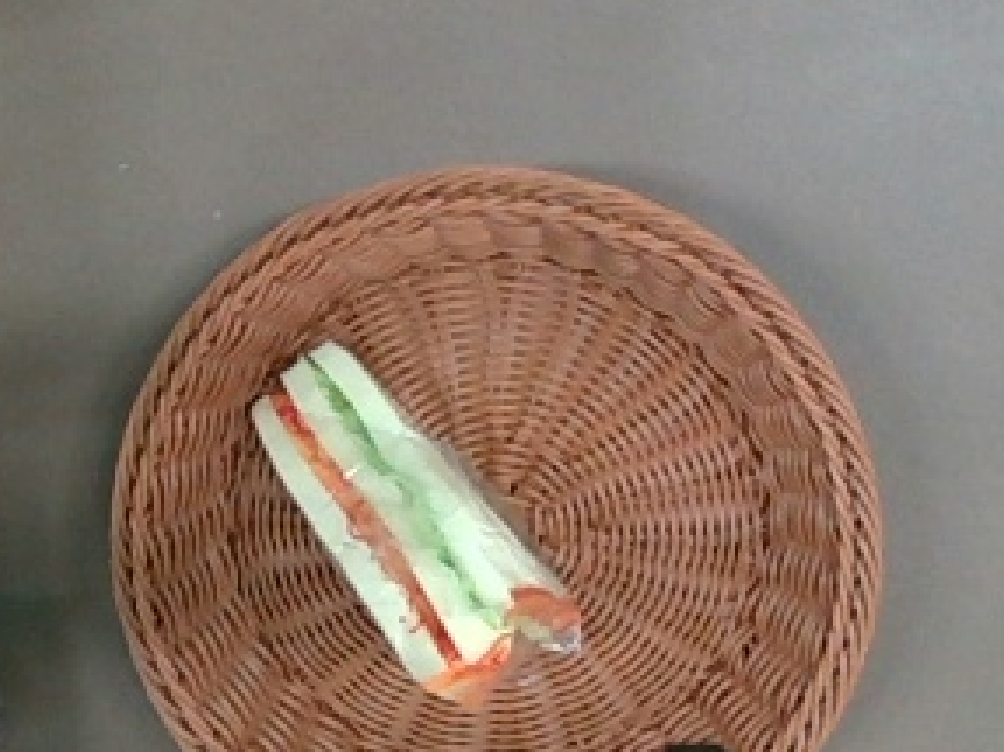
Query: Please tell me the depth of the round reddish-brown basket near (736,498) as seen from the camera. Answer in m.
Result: Its depth is about 0.547 m.
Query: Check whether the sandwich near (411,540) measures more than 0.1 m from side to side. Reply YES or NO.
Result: NO
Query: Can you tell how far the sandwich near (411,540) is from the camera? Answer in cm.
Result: That's 47.4 cm.
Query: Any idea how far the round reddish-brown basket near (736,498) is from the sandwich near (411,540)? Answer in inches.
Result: roughly 5.8 in
